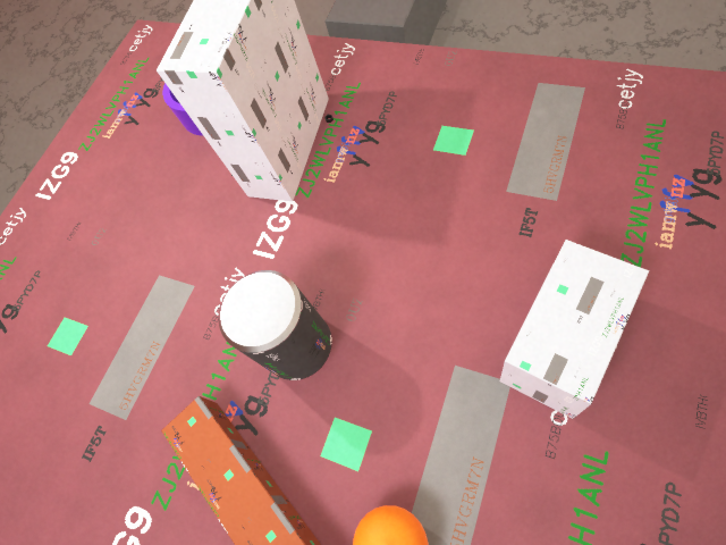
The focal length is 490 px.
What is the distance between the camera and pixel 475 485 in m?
0.419

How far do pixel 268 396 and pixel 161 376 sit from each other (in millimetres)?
126

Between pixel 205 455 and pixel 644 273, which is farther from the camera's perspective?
pixel 205 455

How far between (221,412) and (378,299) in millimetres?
193

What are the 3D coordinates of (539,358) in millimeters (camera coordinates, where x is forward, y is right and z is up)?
(381, 137, -67)

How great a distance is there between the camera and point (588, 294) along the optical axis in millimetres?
394

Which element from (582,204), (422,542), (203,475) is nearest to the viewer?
(422,542)

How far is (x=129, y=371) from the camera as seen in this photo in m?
0.530

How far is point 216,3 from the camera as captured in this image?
44.5cm

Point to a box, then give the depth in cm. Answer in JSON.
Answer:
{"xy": [573, 328], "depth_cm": 38.5}

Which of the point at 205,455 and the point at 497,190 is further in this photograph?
the point at 497,190

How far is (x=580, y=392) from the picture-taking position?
14.36 inches

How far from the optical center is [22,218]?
2.172 ft

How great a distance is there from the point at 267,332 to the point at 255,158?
0.210 meters

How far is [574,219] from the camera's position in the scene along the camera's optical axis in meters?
0.503

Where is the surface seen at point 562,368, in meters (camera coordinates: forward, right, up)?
(0.374, 0.152, -0.073)

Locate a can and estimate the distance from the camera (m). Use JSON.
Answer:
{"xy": [275, 325], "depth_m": 0.397}

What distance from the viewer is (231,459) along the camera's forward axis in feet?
1.406

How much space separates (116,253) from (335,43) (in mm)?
409
